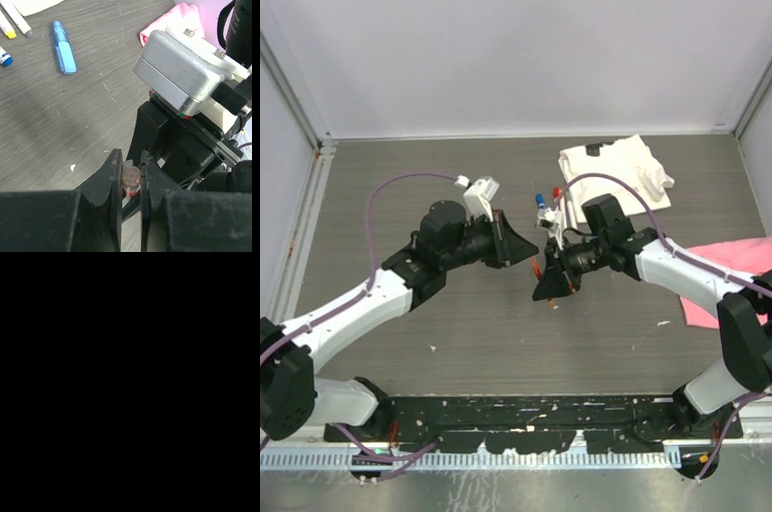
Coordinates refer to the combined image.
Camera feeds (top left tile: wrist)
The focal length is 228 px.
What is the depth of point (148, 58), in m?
0.11
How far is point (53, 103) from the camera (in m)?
0.33
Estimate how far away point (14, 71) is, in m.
0.30
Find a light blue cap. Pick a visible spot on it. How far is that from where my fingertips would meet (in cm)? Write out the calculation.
Where the fingertips would meet: pixel (130, 154), depth: about 14.9 cm
Light blue cap: pixel (63, 47), depth: about 34.6 cm
Forward = object depth - fingertip depth = 34.6 - 14.9 = 19.7 cm
Right of the fingertips: about -10.5 cm
Down from the fingertips: about -14.0 cm
Straight-line distance = sqrt(forward^2 + right^2 + down^2) = sqrt(19.7^2 + (-10.5)^2 + (-14.0)^2) = 26.4 cm
